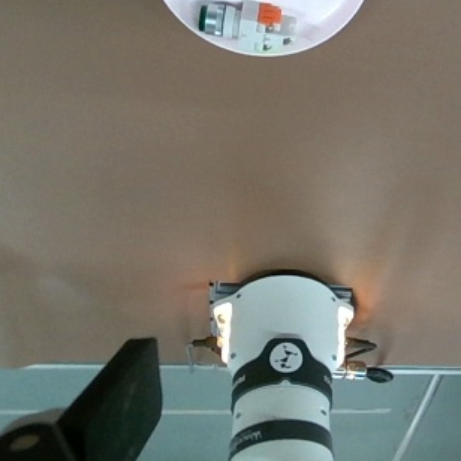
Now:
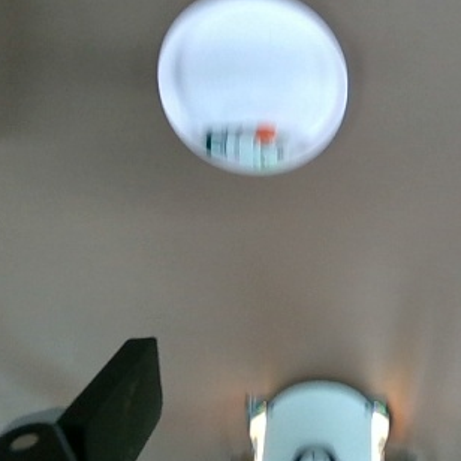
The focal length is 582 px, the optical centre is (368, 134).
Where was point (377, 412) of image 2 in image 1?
[344, 304]
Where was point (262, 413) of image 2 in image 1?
[227, 298]
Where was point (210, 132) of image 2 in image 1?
[204, 4]
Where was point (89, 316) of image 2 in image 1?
[42, 193]
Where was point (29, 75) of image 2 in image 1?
out of view
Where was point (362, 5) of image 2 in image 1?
out of view
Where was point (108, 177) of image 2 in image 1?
[73, 44]
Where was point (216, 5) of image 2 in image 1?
out of view
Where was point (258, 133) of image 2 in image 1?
[260, 13]
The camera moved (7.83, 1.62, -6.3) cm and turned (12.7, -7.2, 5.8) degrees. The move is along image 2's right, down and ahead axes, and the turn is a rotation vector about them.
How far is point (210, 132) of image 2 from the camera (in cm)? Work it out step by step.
Same point in image 1: (204, 4)
Lens distortion: small
Corrected for the turn = (204, 4) rotated by (-12.7, 7.2, -5.8) degrees = (278, 149)
Disparity in x = 278 - 210 = 68 px
Pixels from centre = 278 - 368 = -90 px
Depth = (focal length * move right - pixels from centre * move ahead) / disparity = (582 * 7.83 - (-90) * (-6.3)) / 68 = (4557.06 - 567) / 68 = 3990.06 / 68 = 58.7 cm
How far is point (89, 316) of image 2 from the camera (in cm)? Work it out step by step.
Same point in image 1: (42, 193)
Lens distortion: small
Corrected for the turn = (42, 193) rotated by (-12.7, 7.2, -5.8) degrees = (132, 350)
Disparity in x = 132 - 89 = 43 px
Pixels from centre = 132 - 368 = -236 px
Depth = (focal length * move right - pixels from centre * move ahead) / disparity = (582 * 7.83 - (-236) * (-6.3)) / 43 = (4557.06 - 1486.8) / 43 = 3070.26 / 43 = 71.4 cm
